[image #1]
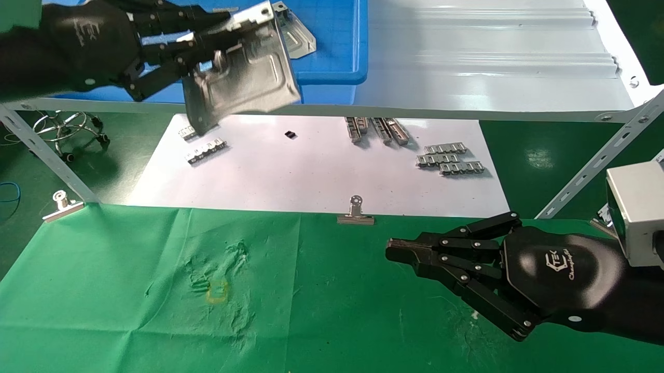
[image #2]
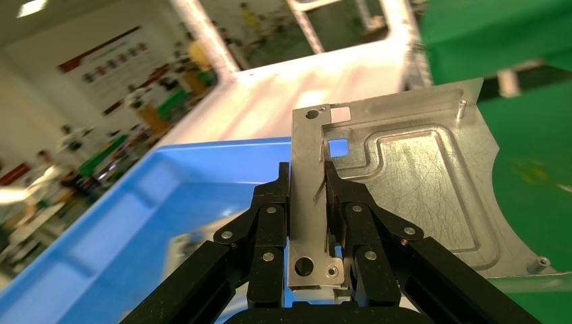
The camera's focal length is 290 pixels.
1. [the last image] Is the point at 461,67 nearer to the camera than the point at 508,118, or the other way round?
The point at 508,118
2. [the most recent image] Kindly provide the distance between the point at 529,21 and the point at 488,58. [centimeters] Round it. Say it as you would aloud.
Eighteen centimetres
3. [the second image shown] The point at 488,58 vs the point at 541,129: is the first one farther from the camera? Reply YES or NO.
YES
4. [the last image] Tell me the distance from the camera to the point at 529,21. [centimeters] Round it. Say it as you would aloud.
One hundred seventeen centimetres
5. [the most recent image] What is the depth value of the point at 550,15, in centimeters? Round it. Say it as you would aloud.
One hundred thirteen centimetres
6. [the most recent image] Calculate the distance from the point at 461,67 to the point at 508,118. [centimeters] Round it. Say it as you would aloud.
Eighty-five centimetres
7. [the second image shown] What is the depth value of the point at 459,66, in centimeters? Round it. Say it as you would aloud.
One hundred thirty-eight centimetres
